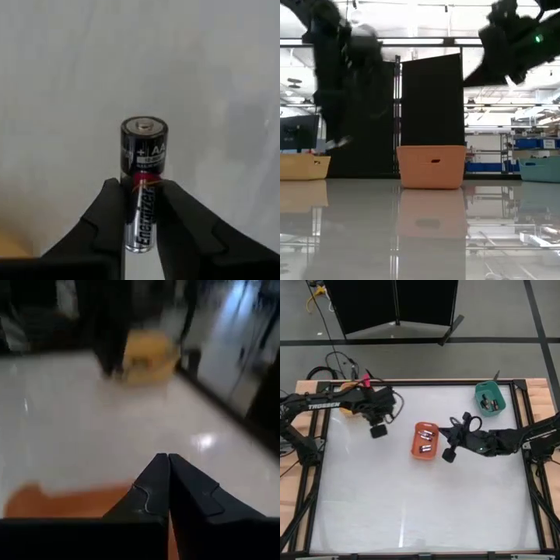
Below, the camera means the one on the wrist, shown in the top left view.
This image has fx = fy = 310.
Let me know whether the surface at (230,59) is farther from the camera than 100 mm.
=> yes
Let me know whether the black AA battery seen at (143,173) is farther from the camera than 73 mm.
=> yes
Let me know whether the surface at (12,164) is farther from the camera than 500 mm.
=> no
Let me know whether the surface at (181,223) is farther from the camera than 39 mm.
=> yes
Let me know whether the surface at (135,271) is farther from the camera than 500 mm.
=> no
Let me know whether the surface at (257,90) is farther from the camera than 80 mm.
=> yes
